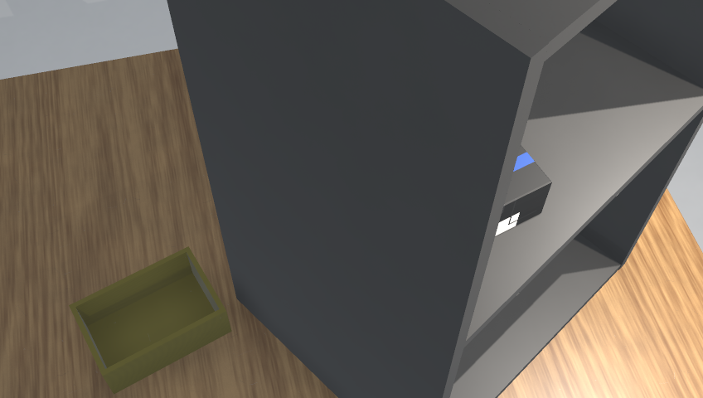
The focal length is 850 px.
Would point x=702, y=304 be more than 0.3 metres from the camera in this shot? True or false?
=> true
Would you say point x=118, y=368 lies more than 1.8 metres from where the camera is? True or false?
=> false
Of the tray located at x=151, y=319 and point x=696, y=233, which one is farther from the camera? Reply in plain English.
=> Checking point x=696, y=233 against the tray located at x=151, y=319, the farther from the camera turns out to be point x=696, y=233.
